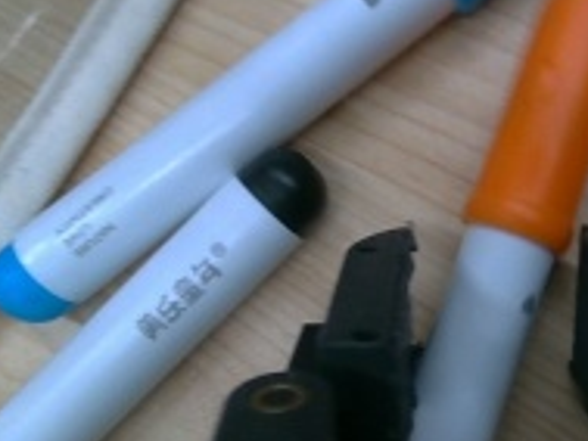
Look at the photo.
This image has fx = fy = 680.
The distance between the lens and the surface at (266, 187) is 4.3 inches.
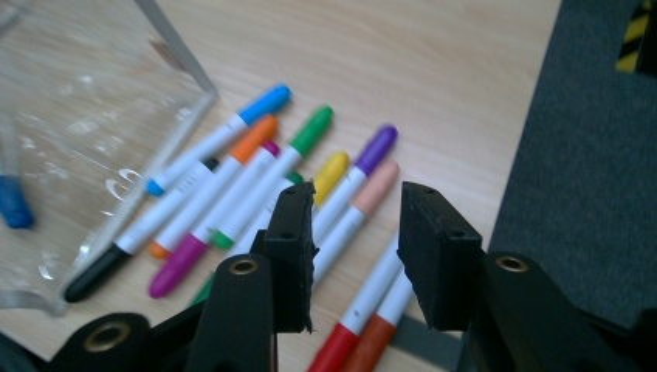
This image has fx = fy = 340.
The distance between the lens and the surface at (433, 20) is 12.5 inches.
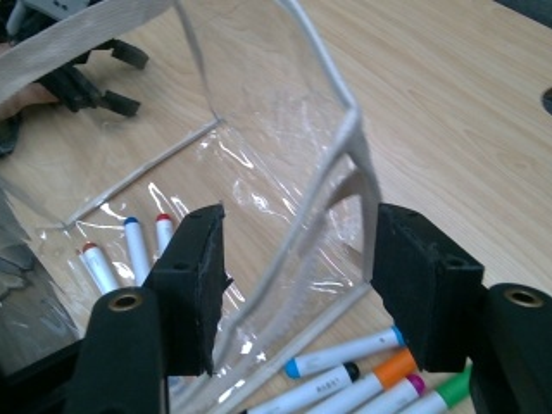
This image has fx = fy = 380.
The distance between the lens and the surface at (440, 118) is 15.7 inches.
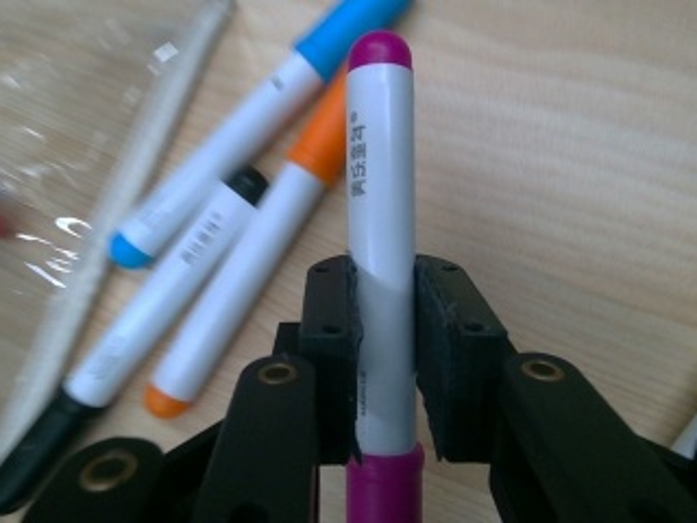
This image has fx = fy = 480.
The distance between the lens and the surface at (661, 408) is 5.4 inches.
